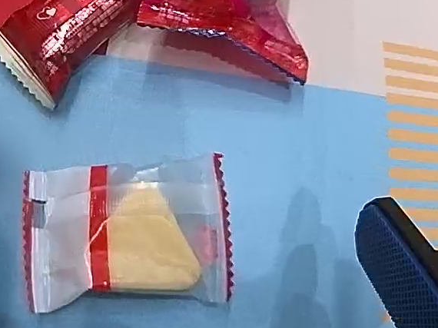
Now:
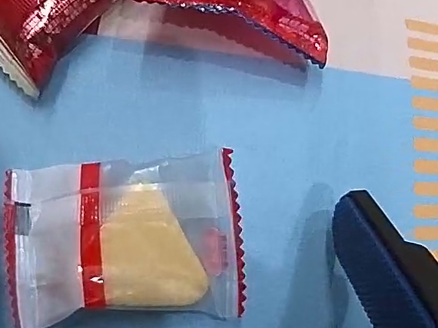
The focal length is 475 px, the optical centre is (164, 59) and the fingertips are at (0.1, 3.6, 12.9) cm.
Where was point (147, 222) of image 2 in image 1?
[147, 216]
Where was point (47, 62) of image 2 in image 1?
[62, 78]
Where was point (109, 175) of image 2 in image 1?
[115, 175]
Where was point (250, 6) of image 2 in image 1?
[239, 31]
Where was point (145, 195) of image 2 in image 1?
[146, 192]
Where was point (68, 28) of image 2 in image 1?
[81, 49]
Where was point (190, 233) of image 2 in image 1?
[185, 227]
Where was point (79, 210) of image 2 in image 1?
[89, 205]
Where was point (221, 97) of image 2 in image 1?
[213, 110]
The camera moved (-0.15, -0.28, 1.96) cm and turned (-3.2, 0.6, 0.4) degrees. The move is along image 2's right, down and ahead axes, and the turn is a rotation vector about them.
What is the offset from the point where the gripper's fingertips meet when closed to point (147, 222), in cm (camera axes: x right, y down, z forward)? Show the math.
Match in image 1: (147, 216)
Lens distortion: small
With the camera's turn undone = (147, 216) rotated by (3.2, -0.6, -0.4) degrees = (143, 187)
Disparity in y = 187 - 222 = -35 px
Pixels from centre = 187 - 59 = 128 px
Depth = (focal length * move down - pixels from centre * move ahead) / disparity = (475 * (-0.28) - 128 * 1.96) / (-35) = (-133 - 250.88) / (-35) = -383.88 / (-35) = 11.0 cm
Right of the camera = (x - centre x) * depth / focal length = (147 - 164) * 11.0 / 475 = -0.4 cm
Down from the camera = (y - centre y) * depth / focal length = (222 - 59) * 11.0 / 475 = 3.8 cm
From the fingertips = (right, down, depth) - fingertips = (-0.4, 3.8, 11.0) - (0.1, 3.6, 12.9) = (-0.5, 0.2, -1.9) cm
If I closed now, would that point be between the fingertips? yes
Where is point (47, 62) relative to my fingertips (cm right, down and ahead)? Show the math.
Match in image 1: (62, 78)
Lens distortion: too large to triangulate
Depth: about 12.4 cm
Right of the camera = (x - centre x) * depth / focal length = (47 - 164) * 12.4 / 475 = -3.1 cm
Down from the camera = (y - centre y) * depth / focal length = (62 - 59) * 12.4 / 475 = 0.1 cm
From the fingertips = (right, down, depth) - fingertips = (-3.1, 0.1, 12.4) - (0.1, 3.6, 12.9) = (-3.2, -3.5, -0.5) cm
If I closed now, would that point be between the fingertips? no
